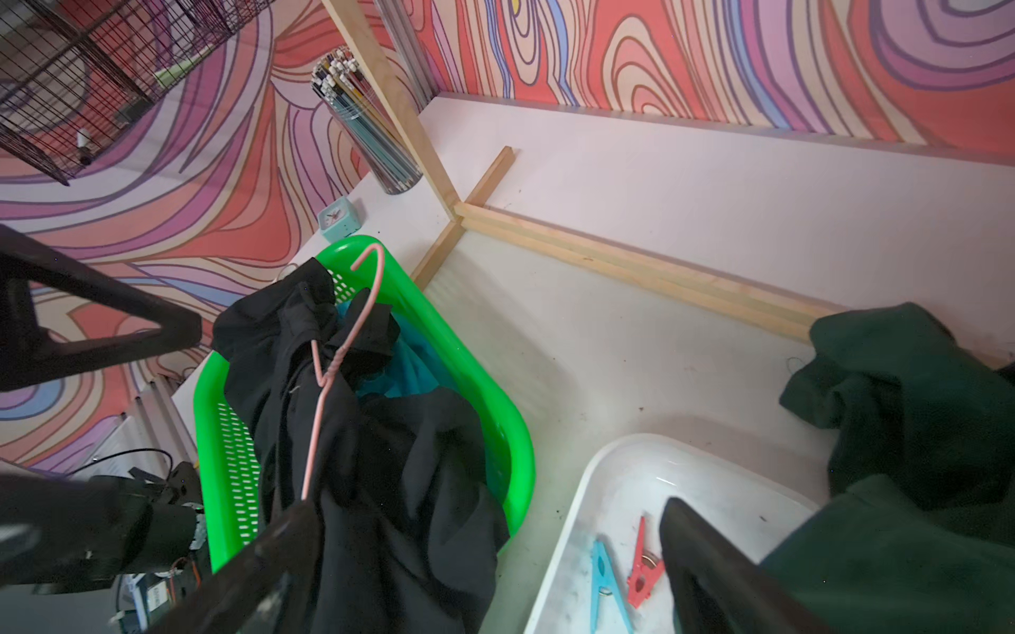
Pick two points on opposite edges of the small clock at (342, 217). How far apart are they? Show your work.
Actual size ≈ 6.9 cm
Opposite edges: (320, 229), (355, 211)
Size in the image = sqrt((355 - 320)^2 + (229 - 211)^2) = 39 px
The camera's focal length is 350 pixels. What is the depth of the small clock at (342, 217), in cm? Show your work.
Distance = focal length * actual size / size in the image = 350 * 6.9 / 39 = 61.9 cm
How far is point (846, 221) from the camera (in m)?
0.35
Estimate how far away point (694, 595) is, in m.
0.08
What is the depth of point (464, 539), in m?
0.22
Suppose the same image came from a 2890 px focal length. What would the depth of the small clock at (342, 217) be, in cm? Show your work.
Distance = focal length * actual size / size in the image = 2890 * 6.9 / 39 = 511.3 cm
